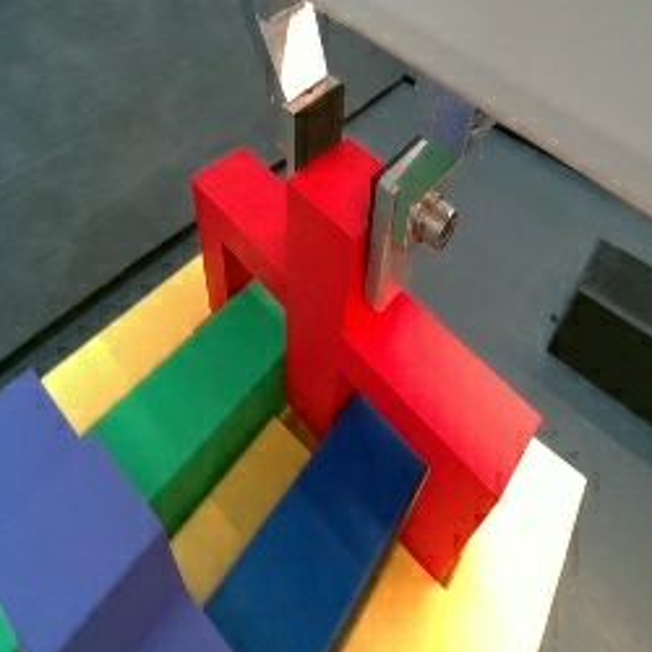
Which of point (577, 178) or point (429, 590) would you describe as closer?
point (429, 590)

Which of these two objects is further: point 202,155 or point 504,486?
point 202,155

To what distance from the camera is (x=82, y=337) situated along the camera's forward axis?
285mm

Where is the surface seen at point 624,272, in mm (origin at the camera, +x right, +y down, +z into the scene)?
(238, -32, 326)

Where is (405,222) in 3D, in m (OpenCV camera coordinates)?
(0.022, -0.021, 0.111)

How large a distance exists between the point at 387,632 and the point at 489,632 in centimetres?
4.0

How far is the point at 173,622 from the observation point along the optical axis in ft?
0.375

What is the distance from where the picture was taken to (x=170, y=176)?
0.340m

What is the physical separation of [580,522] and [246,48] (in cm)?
39.8

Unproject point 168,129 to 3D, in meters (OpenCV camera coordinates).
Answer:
(-0.132, -0.124, 0.339)

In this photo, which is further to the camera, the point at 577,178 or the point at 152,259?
the point at 577,178

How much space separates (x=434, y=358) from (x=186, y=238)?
0.893 feet

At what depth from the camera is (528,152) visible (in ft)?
1.577

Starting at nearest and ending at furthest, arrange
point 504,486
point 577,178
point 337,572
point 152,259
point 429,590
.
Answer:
1. point 504,486
2. point 337,572
3. point 429,590
4. point 152,259
5. point 577,178

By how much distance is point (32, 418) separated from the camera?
0.467ft

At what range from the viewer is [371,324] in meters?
0.139

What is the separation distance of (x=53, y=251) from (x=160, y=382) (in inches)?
6.85

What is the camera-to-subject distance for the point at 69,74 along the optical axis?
294 mm

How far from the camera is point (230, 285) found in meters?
0.206

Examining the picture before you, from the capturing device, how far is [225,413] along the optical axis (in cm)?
16.8

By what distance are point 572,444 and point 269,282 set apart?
0.748 feet

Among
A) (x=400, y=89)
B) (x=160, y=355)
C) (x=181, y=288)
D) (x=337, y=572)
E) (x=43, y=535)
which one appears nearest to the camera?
(x=43, y=535)
